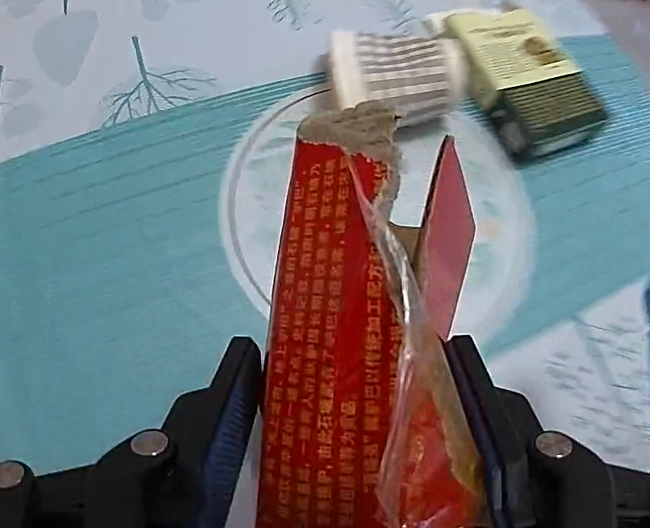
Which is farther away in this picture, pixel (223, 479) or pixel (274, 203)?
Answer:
pixel (274, 203)
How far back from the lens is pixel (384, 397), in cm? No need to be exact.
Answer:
10
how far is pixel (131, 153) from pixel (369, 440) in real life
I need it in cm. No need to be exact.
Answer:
27
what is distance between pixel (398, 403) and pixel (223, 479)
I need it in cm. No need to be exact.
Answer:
4
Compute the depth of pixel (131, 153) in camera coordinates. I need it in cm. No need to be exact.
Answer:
30
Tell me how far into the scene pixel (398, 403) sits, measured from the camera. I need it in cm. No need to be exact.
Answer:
10
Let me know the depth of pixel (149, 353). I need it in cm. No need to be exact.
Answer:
26
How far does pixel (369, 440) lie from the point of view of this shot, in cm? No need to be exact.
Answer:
9
